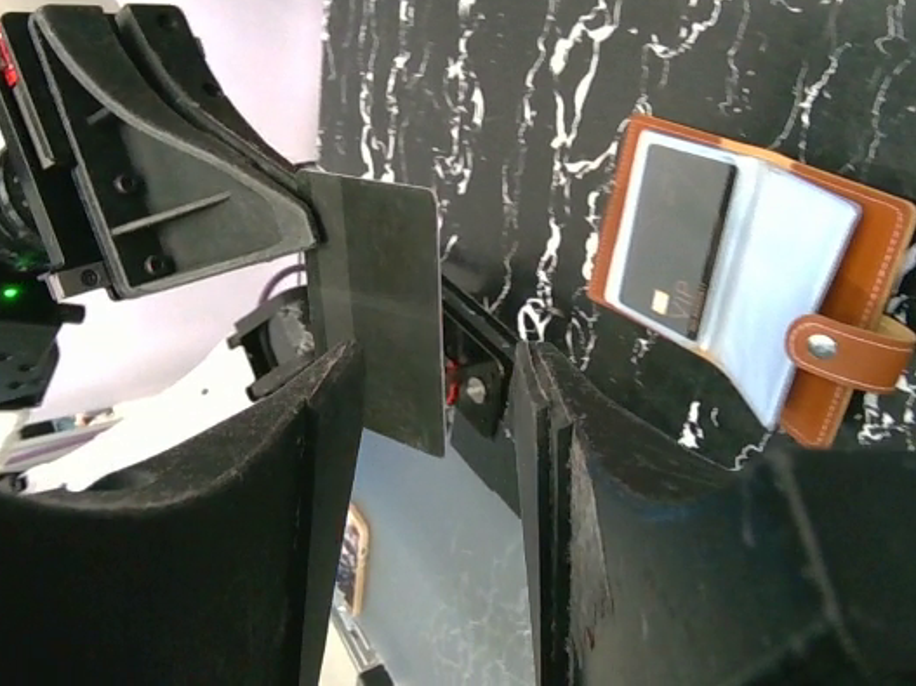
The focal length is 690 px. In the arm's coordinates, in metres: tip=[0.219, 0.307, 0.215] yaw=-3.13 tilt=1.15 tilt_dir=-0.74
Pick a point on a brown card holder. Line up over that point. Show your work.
Brown card holder: pixel (847, 348)
Spot straight below the gripper: (855, 273)
Offset right in the picture ~ 0.009 m
Offset up in the picture ~ -0.023 m
Picture right, in the arm's axes = (cos(yaw), sin(yaw)) = (cos(-3.13), sin(-3.13)) = (-1.000, -0.012)
Picture up, in the arm's axes = (-sin(yaw), cos(yaw)) = (0.012, -1.000)
Move = offset right * picture right + offset up * picture up = 0.009 * (-1.000, -0.012) + (-0.023) * (0.012, -1.000) = (-0.009, 0.023) m
Goal = tip + move = (0.219, 0.307) + (-0.009, 0.023) = (0.210, 0.330) m
Length of the move = sqrt((-0.009)**2 + 0.023**2) = 0.025 m
Already lined up (within 0.02 m)? 0.025 >= 0.02, so no
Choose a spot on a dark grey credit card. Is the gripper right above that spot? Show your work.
Dark grey credit card: pixel (677, 221)
Spot straight below the gripper: (855, 273)
Offset right in the picture ~ -0.095 m
Offset up in the picture ~ 0.007 m
Picture right, in the arm's axes = (cos(yaw), sin(yaw)) = (cos(-3.13), sin(-3.13)) = (-1.000, -0.012)
Picture up, in the arm's axes = (-sin(yaw), cos(yaw)) = (0.012, -1.000)
Move = offset right * picture right + offset up * picture up = -0.095 * (-1.000, -0.012) + 0.007 * (0.012, -1.000) = (0.095, -0.006) m
Goal = tip + move = (0.219, 0.307) + (0.095, -0.006) = (0.314, 0.301) m
Length of the move = sqrt(0.095**2 + (-0.006)**2) = 0.095 m
Lined up (within 0.02 m)? 0.095 >= 0.02, so no
